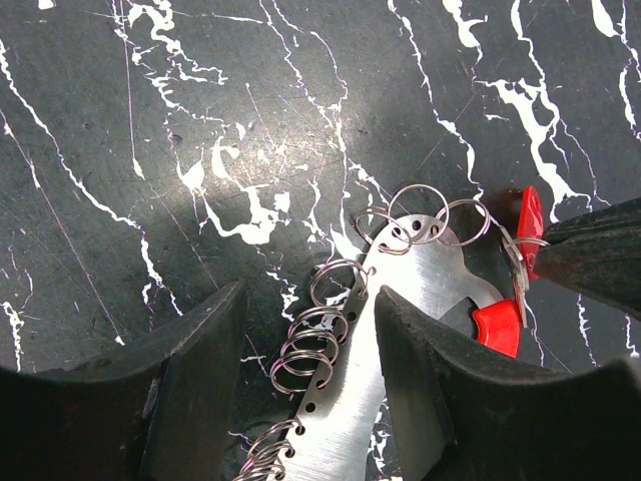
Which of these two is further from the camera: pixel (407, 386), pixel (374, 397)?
pixel (374, 397)
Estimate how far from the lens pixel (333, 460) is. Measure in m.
0.161
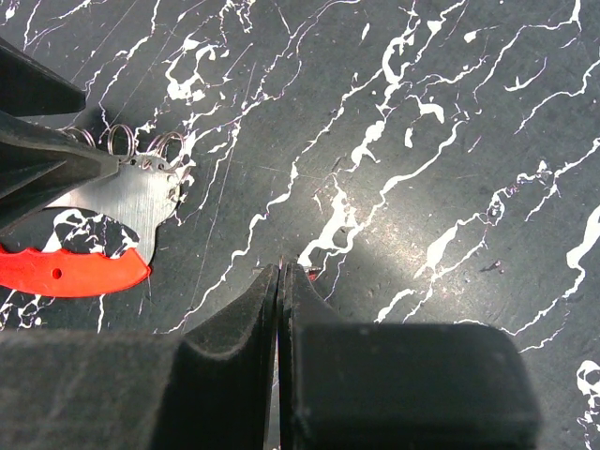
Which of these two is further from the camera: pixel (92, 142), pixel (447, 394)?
pixel (92, 142)
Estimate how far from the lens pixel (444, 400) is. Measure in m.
0.030
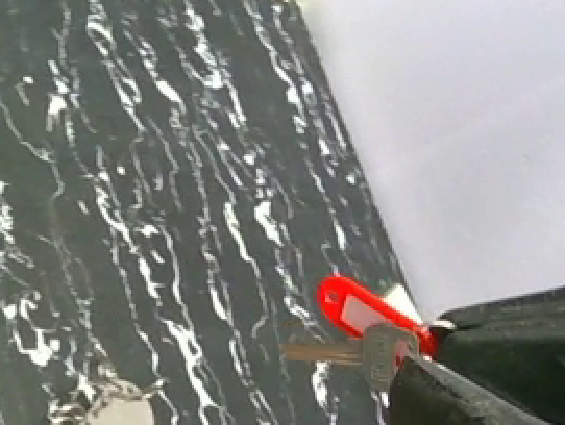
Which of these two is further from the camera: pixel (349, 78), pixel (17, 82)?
pixel (349, 78)
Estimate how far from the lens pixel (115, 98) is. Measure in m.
0.611
